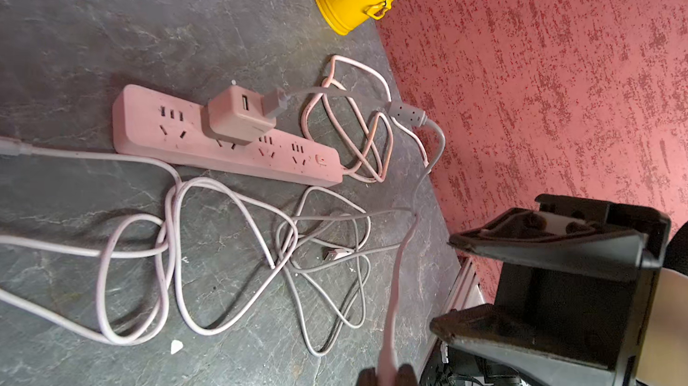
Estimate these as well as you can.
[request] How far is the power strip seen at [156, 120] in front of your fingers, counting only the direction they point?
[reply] Approximately 17.0 cm.
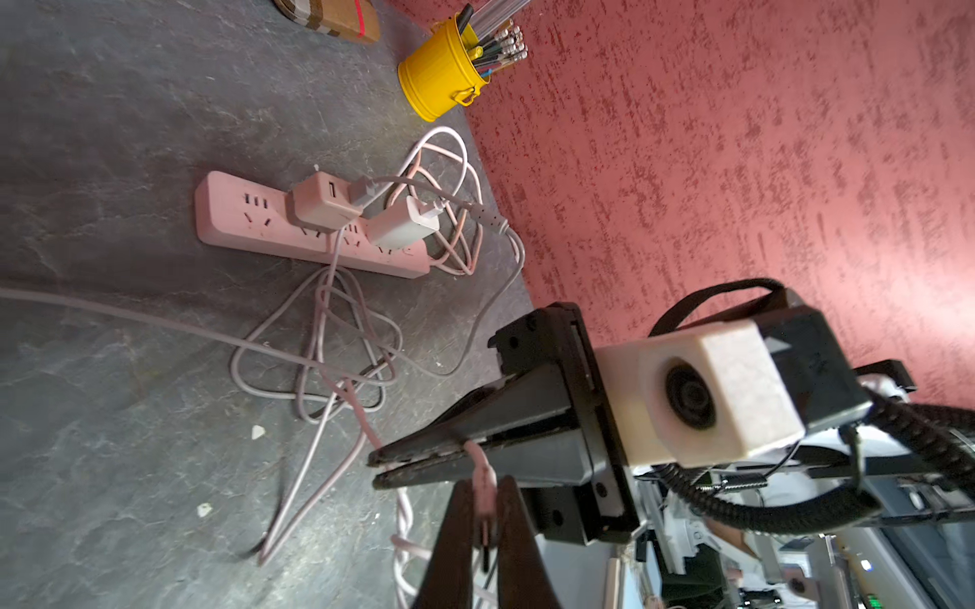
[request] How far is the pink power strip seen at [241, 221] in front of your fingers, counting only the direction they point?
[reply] Approximately 18.0 cm.
